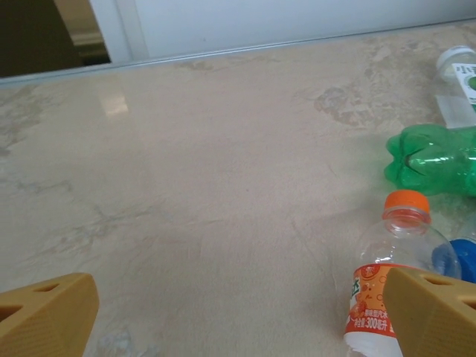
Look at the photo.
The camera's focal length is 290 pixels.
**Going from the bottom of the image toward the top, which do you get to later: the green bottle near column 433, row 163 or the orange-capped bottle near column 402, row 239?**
the green bottle

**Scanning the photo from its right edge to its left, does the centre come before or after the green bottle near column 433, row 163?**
after

